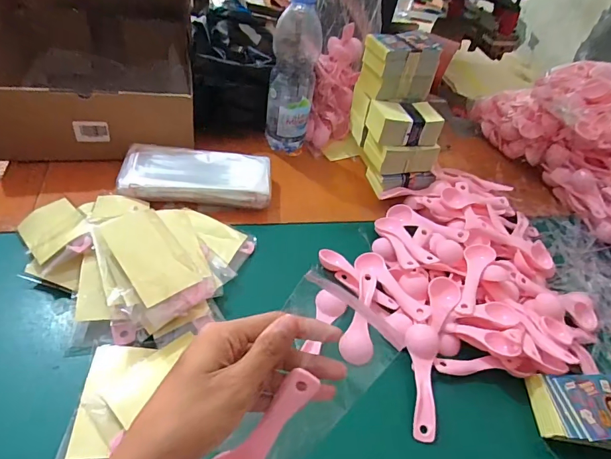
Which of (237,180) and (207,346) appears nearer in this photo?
(207,346)

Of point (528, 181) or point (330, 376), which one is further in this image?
point (528, 181)

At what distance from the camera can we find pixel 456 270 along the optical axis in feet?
1.630

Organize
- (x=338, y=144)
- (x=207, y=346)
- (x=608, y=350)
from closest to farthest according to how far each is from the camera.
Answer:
1. (x=207, y=346)
2. (x=608, y=350)
3. (x=338, y=144)

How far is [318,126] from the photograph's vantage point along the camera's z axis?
65.7 centimetres

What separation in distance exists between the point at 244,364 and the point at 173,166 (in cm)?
37.3

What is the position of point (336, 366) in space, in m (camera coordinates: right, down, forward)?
(0.020, 0.087, 0.252)

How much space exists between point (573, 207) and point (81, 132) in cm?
75.1

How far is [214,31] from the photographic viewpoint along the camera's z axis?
2.058 ft

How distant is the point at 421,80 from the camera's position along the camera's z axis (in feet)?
1.919

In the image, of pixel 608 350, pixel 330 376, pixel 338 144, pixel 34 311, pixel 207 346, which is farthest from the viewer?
pixel 338 144

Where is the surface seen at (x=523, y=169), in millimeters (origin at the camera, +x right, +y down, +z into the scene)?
(399, -110, 728)

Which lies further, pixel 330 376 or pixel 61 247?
pixel 61 247

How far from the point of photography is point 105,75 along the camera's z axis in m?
0.715

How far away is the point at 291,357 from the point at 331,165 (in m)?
0.443

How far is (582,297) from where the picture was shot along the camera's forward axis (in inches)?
20.38

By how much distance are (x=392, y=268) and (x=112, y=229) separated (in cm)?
31.4

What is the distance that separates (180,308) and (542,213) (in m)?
0.589

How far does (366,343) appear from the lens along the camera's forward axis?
43.3 cm

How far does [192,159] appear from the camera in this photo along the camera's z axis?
540 mm

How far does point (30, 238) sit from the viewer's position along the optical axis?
422 mm

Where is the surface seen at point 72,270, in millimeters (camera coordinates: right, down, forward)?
(-235, 42, 401)

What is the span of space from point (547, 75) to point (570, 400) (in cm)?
53.4
